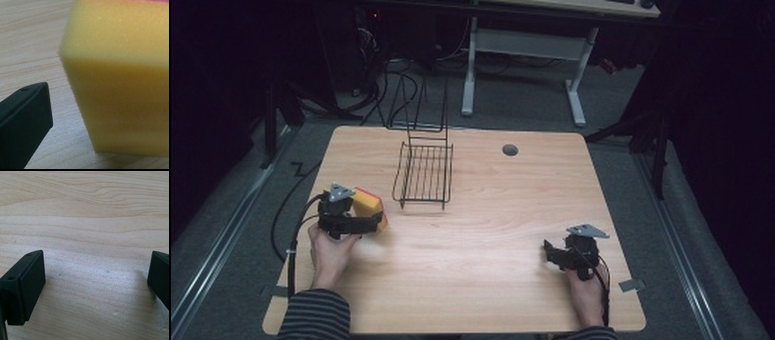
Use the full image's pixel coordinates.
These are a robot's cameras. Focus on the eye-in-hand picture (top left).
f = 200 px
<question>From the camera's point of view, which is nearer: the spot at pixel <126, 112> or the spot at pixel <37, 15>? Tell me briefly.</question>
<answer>The spot at pixel <126, 112> is closer.</answer>
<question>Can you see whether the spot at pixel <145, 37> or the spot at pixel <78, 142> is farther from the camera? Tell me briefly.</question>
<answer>The spot at pixel <78, 142> is the more distant one.</answer>
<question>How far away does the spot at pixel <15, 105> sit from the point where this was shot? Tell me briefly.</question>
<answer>I'd estimate 8cm.</answer>
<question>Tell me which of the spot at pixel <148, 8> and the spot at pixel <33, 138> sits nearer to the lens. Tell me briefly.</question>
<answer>The spot at pixel <148, 8>, by the look of it.</answer>
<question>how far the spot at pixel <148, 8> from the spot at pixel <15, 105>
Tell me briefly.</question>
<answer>They're about 6cm apart.</answer>
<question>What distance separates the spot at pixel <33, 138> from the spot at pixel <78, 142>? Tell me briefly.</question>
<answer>I'd say 7cm.</answer>
